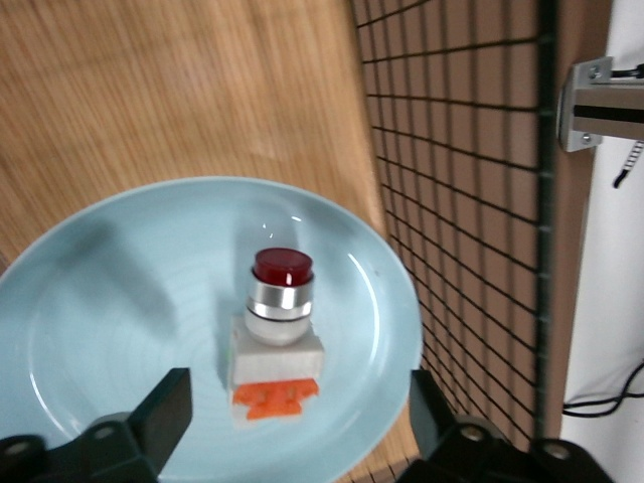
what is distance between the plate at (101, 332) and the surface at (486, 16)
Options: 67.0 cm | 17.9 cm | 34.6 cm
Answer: 17.9 cm
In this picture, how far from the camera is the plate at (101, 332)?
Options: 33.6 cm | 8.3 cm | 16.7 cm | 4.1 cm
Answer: 16.7 cm
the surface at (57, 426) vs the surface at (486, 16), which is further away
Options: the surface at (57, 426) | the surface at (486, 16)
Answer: the surface at (57, 426)
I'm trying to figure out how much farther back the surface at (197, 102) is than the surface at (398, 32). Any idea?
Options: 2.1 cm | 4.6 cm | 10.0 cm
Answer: 2.1 cm
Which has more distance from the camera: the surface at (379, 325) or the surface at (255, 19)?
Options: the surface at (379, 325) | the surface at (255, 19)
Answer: the surface at (379, 325)
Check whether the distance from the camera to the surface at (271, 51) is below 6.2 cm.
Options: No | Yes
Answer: No
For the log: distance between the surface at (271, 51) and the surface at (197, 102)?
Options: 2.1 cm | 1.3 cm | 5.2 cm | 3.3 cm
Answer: 3.3 cm
